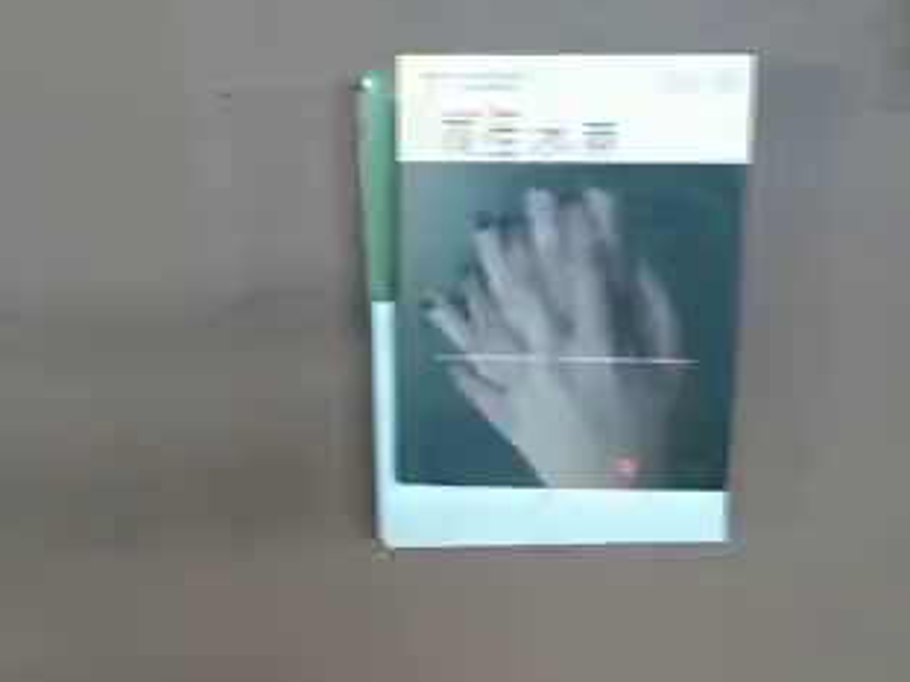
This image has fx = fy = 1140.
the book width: 18 cm
